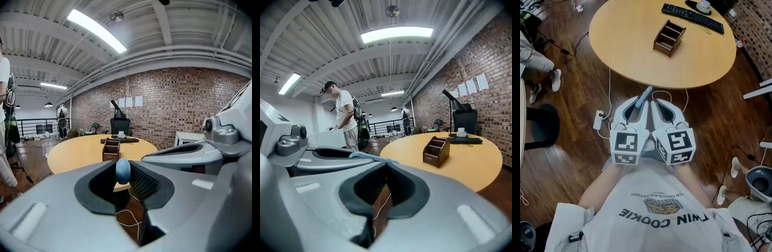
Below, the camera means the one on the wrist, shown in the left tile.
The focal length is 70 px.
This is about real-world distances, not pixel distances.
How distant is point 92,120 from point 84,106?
0.99 metres

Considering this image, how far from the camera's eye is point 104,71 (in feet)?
6.79

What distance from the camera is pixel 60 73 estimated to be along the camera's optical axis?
5.694ft

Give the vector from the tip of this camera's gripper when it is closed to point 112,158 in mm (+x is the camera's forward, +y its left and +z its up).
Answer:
(319, 83, -150)

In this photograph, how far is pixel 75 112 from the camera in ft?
12.47

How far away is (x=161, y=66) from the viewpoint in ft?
5.22

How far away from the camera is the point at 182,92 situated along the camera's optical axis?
1.45 metres

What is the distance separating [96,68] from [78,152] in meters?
3.21

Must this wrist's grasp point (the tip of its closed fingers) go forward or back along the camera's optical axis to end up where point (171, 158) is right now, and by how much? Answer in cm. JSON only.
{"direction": "back", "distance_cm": 3.8}

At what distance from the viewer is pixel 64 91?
3.51 meters

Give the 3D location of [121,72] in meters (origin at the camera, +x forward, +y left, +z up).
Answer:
(2.176, 0.140, 1.805)

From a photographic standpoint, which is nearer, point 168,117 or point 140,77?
point 168,117

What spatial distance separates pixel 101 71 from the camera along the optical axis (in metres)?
2.08

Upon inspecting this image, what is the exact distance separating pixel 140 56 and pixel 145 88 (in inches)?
36.14

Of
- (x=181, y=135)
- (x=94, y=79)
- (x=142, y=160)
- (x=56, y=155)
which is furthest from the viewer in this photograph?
(x=94, y=79)

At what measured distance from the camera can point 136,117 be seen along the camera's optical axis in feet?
6.79

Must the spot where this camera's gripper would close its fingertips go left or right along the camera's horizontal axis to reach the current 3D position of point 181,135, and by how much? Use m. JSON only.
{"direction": "right", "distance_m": 1.015}

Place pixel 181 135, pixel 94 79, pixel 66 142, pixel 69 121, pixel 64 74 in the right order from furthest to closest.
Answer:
pixel 69 121
pixel 94 79
pixel 64 74
pixel 181 135
pixel 66 142

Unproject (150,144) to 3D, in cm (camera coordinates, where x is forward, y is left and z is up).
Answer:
(81.2, -27.6, -20.3)

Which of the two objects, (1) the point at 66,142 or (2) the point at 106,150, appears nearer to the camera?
(2) the point at 106,150

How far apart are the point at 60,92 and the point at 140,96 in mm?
5199

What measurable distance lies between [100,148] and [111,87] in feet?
7.76

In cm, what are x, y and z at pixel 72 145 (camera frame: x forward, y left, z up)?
(61.8, 51.5, -19.9)

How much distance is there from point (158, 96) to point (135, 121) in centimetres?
93.1

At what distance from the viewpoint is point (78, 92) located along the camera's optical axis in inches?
139.57

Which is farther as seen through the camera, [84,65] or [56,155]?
[84,65]

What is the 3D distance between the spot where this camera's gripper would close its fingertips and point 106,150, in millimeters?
407
